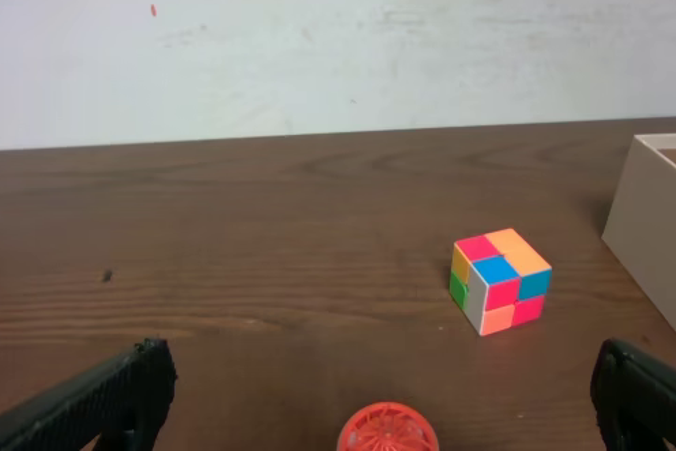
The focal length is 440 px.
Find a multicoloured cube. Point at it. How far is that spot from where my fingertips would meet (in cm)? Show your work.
Where the fingertips would meet: at (371, 363), depth ≈ 9.5 cm
Multicoloured cube: at (500, 273), depth ≈ 29.1 cm
Forward = object depth − fingertip depth = 29.1 − 9.5 = 19.6 cm
Right of the fingertips ≈ 8.3 cm
Down from the fingertips ≈ 1.0 cm
Distance = √(forward² + right² + down²) = √(19.6² + 8.3² + 1.0²) = 21.3 cm
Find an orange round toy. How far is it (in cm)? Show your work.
Location: (389, 428)
Opposite edges: (344, 426), (431, 426)
Apparent span = 431 − 344 = 87 px
True span ≈ 4.6 cm
Depth = focal length × true span / apparent span = 440 × 4.6 / 87 = 23.3 cm
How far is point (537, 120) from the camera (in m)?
0.626
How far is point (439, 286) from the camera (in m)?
0.355
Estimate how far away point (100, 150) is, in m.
0.584
